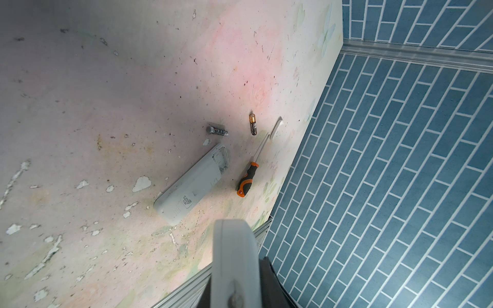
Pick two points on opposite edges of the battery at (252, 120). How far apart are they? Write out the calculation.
Actual size ≈ 4.5 cm
Edges: (251, 112), (254, 135)
Size in the image = √((254 - 251)² + (135 - 112)²) = 23 px
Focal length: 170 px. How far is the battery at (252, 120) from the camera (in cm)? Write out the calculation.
Distance = focal length · actual size / size in the image = 170 · 4.5 / 23 = 33.3 cm
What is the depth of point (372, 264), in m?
0.640
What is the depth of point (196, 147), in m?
0.246
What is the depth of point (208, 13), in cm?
18.2
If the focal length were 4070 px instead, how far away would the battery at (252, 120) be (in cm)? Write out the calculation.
Distance = focal length · actual size / size in the image = 4070 · 4.5 / 23 = 796.3 cm
